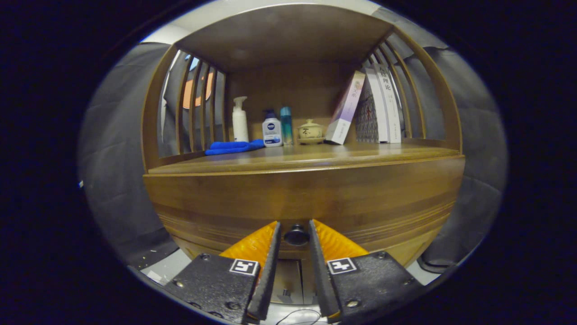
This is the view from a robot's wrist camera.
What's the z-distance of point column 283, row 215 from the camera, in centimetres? The camera is 14.0 centimetres from point column 283, row 215.
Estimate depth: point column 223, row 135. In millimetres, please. I'd estimate 506 millimetres.
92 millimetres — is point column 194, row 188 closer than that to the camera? No
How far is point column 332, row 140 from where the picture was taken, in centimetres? About 36.3 centimetres.
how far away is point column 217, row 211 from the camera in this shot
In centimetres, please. It's roughly 14.6 centimetres from the lens.
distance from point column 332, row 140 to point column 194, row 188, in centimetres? I get 33.0 centimetres.
